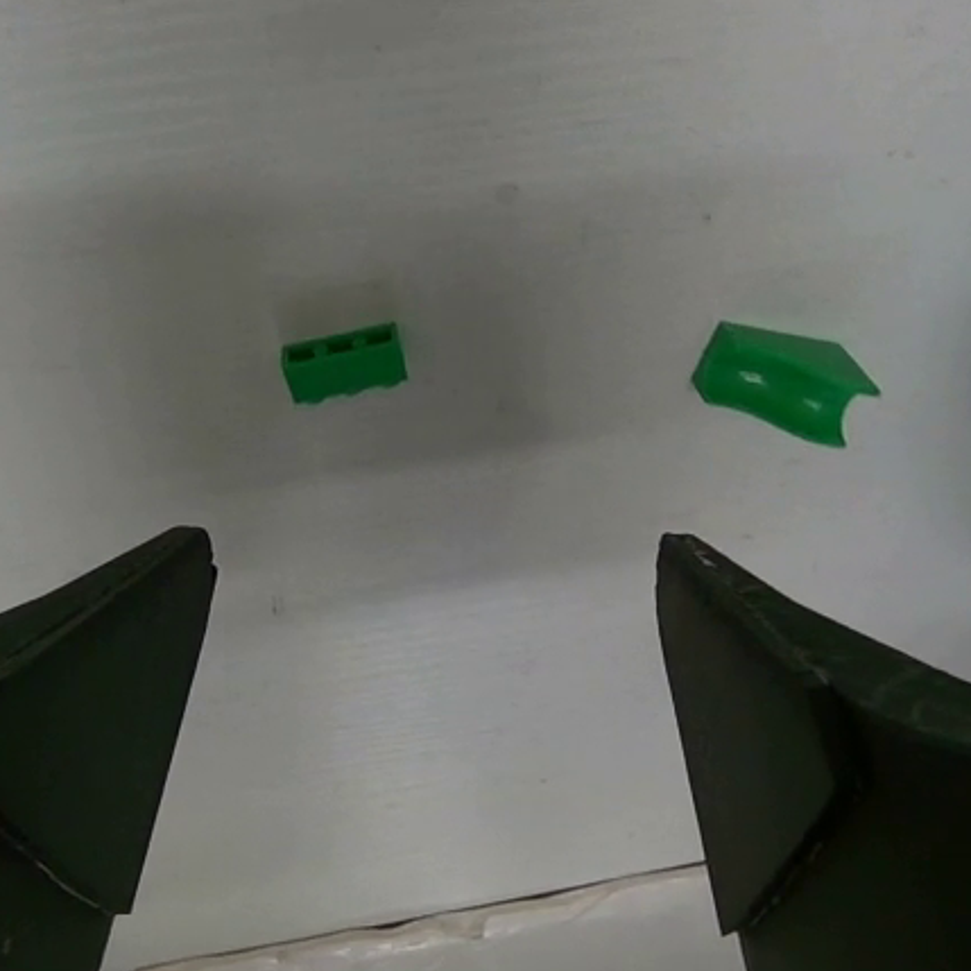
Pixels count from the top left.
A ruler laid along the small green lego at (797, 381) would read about 3.2 cm.
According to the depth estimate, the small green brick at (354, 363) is 17.7 cm from the camera.
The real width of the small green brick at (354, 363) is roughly 1.2 cm.
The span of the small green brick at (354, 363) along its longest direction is 2.3 cm.
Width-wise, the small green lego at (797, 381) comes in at 1.9 cm.
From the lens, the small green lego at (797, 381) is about 19.1 cm away.
